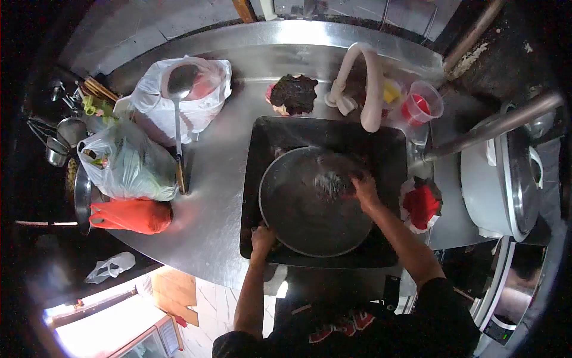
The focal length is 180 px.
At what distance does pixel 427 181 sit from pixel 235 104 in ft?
2.053

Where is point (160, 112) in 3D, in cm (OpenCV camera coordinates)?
(-36.4, -18.1, 37.9)

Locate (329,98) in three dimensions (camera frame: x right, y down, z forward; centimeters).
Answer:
(10.2, -22.0, 46.5)

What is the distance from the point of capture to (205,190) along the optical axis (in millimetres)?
497

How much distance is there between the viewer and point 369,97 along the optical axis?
0.214 meters

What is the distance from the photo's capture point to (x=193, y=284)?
3.925 feet

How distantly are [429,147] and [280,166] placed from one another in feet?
1.838

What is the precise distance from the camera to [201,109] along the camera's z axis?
1.312 ft

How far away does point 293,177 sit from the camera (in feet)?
2.481

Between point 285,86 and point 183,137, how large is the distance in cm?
34.1

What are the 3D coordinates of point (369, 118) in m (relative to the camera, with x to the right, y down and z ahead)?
(0.105, -0.083, 0.227)

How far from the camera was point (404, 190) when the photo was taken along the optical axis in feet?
1.448

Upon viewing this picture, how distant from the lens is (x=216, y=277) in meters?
0.449

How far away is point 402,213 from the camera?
1.424 ft

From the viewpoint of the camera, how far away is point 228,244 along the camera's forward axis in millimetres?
466
